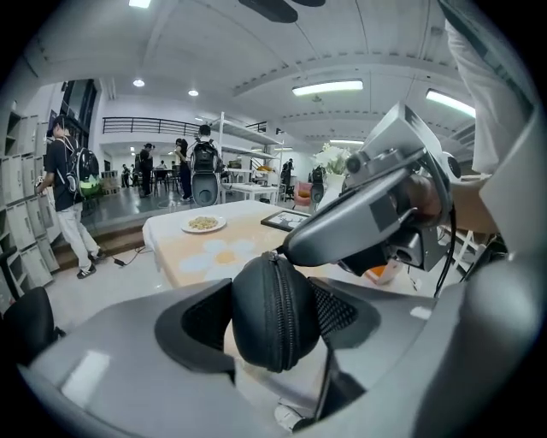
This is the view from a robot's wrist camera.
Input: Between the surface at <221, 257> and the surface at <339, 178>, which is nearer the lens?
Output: surface at <221, 257>
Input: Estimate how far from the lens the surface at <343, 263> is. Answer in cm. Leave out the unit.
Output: 11.6
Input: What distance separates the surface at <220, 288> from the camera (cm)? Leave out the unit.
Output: 7.4
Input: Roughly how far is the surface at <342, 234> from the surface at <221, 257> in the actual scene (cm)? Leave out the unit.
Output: 25.6
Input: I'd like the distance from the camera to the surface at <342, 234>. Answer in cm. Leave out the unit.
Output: 7.2
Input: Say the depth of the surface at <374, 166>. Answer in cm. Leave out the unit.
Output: 10.0
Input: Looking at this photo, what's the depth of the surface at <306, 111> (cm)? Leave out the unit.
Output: 294.9
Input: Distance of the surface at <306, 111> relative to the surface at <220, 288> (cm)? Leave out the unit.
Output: 425.7
